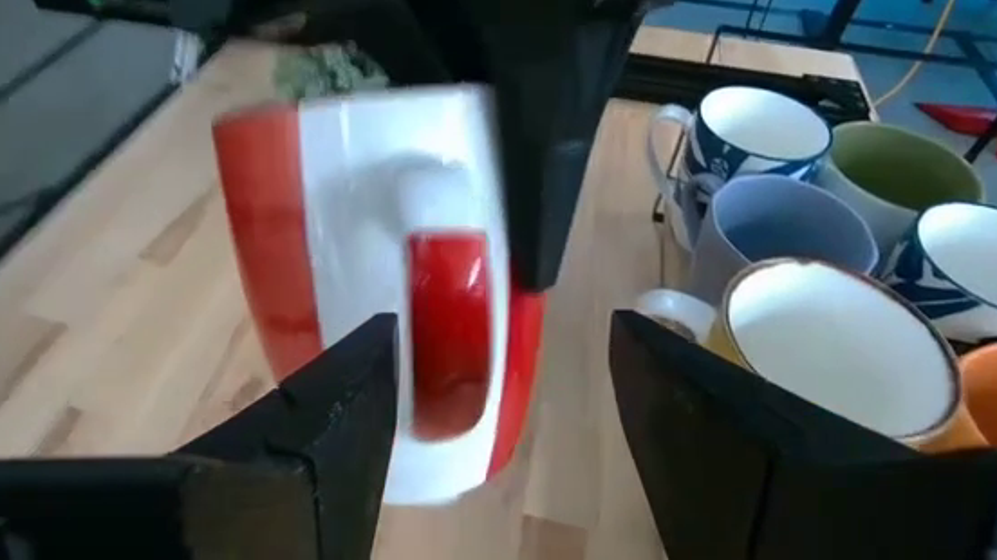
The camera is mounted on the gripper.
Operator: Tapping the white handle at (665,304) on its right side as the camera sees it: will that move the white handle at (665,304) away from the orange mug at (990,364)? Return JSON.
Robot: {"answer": "yes"}
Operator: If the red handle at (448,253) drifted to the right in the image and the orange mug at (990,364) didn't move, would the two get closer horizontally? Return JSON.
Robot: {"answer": "yes"}
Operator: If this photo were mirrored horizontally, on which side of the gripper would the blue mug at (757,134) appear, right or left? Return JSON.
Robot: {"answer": "left"}
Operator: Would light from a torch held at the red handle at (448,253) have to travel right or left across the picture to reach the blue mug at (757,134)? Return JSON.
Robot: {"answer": "right"}
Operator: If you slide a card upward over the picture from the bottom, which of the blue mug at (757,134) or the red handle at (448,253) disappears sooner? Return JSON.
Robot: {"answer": "the red handle"}
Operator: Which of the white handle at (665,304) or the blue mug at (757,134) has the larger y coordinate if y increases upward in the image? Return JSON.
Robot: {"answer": "the blue mug"}
